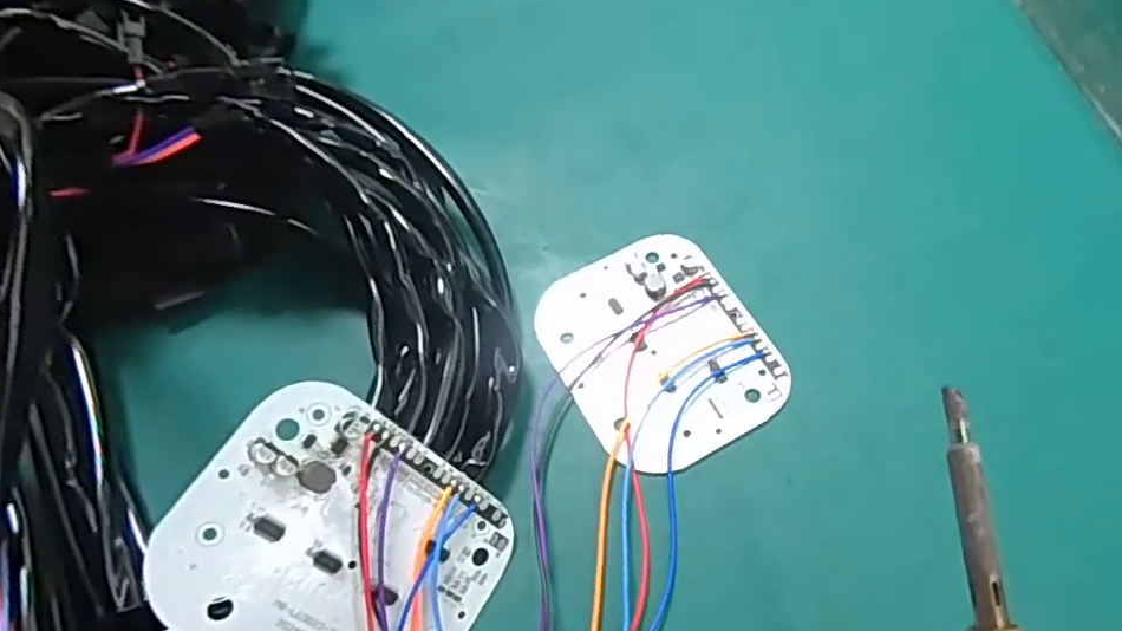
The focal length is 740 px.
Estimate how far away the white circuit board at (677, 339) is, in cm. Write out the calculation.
Edge pixels: (602, 257), (721, 449)
True size ≈ 9.6 cm
Apparent size = √((721 − 602)² + (449 − 257)²) = 226 px
Distance from the camera = focal length × true size ÷ apparent size = 740 × 9.6 ÷ 226 = 31.4 cm
